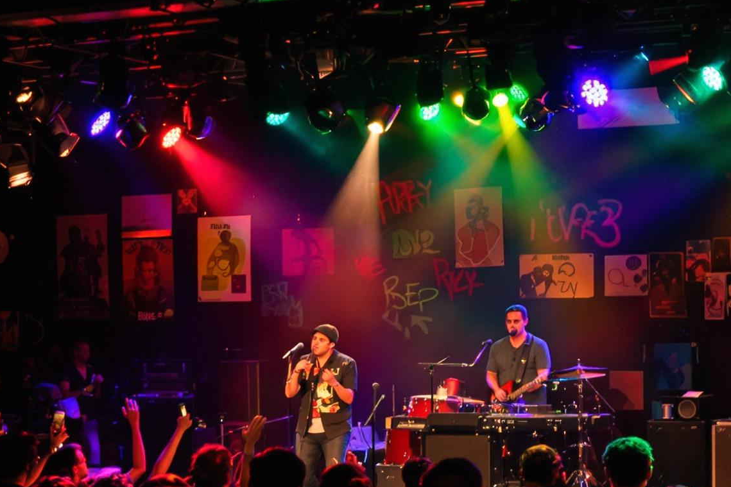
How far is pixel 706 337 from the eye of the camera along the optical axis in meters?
11.5

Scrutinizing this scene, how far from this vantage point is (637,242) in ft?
38.9

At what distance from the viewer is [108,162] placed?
1361 cm

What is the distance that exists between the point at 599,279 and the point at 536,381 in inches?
69.7

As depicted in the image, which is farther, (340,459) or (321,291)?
(321,291)

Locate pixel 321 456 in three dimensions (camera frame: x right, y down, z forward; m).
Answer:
(-0.40, 1.92, 10.32)

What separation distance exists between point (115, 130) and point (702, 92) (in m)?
6.86

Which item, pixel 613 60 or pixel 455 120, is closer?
pixel 613 60

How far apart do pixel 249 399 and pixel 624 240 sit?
4.22 meters

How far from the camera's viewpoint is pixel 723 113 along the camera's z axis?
11532 millimetres

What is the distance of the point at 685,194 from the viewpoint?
461 inches

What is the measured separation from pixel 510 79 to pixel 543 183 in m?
4.17

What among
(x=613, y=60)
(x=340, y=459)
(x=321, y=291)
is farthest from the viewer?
(x=321, y=291)

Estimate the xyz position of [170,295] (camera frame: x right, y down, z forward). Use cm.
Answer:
(-224, 60, 1334)

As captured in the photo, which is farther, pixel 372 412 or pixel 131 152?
pixel 131 152

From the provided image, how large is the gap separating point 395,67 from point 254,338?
4.59 metres

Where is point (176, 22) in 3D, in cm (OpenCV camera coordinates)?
(-137, -159, 859)

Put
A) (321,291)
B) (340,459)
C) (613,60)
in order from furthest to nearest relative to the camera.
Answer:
(321,291) → (340,459) → (613,60)

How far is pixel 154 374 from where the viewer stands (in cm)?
1277

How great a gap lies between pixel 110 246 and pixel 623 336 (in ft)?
19.5

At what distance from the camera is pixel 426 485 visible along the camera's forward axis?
3409mm

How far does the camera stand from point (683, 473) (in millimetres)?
10625

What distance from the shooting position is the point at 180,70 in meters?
9.06
